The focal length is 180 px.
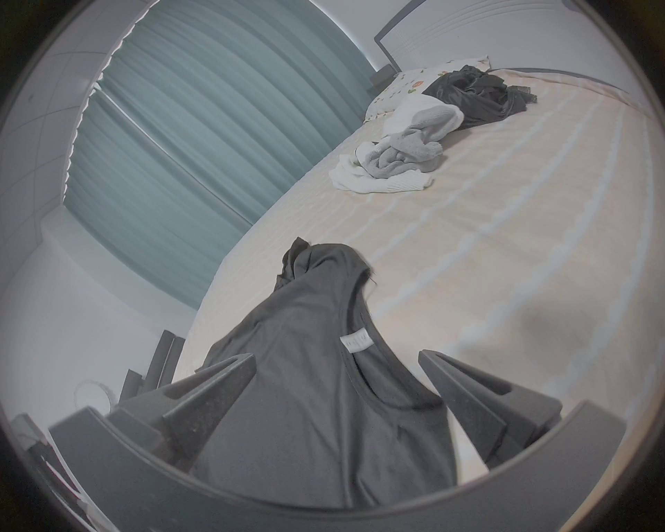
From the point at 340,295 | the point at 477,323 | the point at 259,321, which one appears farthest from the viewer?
the point at 259,321

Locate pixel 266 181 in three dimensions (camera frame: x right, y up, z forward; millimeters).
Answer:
(-571, 724, 1418)

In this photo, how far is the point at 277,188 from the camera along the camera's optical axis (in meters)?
1.47

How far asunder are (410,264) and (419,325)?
76 millimetres

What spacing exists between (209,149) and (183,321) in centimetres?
206.7

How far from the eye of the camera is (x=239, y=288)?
607 millimetres

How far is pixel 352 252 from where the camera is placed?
266 millimetres

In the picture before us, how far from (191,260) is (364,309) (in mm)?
2250

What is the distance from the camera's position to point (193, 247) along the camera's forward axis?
1.65 meters

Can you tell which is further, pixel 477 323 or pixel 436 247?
pixel 436 247

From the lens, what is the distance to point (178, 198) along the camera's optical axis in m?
1.31

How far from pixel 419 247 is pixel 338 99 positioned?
1603 millimetres

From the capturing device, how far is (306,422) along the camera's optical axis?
6.29 inches

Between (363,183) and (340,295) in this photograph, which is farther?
(363,183)

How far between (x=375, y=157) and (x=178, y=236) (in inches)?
82.44

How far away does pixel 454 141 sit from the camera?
0.914 feet

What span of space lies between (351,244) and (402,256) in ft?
0.35

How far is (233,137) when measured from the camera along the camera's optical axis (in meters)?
1.14

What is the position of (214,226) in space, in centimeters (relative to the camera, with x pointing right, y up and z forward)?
(-117.4, 38.4, 156.5)

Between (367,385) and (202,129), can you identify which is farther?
(202,129)

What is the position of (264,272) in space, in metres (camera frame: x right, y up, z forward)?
(-0.207, -0.020, 0.525)

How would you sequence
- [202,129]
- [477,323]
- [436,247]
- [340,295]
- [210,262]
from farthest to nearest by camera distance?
[210,262] → [202,129] → [340,295] → [436,247] → [477,323]

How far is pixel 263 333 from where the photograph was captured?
1.047ft
